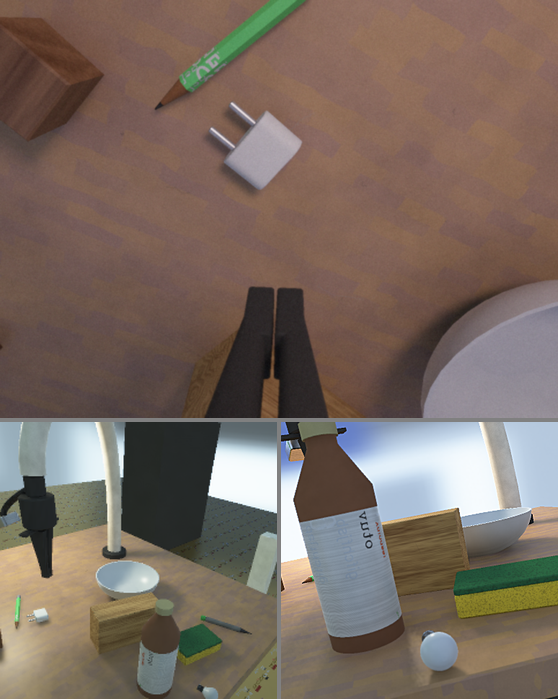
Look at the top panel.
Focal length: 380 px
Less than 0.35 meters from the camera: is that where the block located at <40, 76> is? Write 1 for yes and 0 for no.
1
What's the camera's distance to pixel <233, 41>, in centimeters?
about 19.7 centimeters
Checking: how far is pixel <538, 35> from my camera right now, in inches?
about 8.0 inches
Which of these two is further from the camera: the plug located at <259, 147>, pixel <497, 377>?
pixel <497, 377>
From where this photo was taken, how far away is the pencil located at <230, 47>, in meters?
about 0.199 meters
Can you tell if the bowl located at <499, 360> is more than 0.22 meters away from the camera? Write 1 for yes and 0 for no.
1
